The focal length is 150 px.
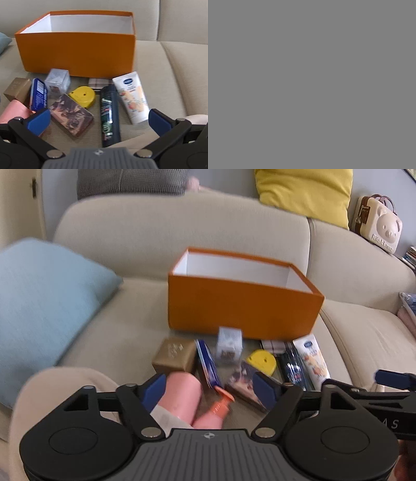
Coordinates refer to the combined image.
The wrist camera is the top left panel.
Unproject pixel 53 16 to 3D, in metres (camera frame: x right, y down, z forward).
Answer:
(-0.177, -0.234, 0.470)

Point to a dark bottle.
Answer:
[109,115]

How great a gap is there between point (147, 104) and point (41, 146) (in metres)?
0.29

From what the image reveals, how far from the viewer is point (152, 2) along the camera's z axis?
1.637 feet

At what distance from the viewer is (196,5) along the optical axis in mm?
491

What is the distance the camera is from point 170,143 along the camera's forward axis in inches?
2.58

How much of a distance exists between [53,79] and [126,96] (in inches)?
6.58

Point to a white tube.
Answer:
[132, 96]

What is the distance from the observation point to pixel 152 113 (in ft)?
0.41

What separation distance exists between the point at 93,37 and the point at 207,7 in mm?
568

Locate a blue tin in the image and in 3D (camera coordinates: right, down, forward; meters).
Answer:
(39, 95), at (-0.146, 0.026, 0.323)

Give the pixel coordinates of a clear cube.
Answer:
(58,80)

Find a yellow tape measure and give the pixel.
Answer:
[83,96]

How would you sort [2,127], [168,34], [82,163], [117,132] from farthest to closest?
[168,34] > [117,132] > [2,127] > [82,163]

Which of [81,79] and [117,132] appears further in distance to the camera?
[81,79]

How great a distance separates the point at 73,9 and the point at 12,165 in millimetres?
615

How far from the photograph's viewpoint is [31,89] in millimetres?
337

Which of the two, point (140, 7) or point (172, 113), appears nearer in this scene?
point (172, 113)

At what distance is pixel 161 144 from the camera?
66mm

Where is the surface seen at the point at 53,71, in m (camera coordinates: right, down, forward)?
(-0.121, -0.032, 0.354)

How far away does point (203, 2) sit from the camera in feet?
1.58

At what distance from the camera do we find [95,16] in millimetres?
448

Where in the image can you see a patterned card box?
[72, 117]
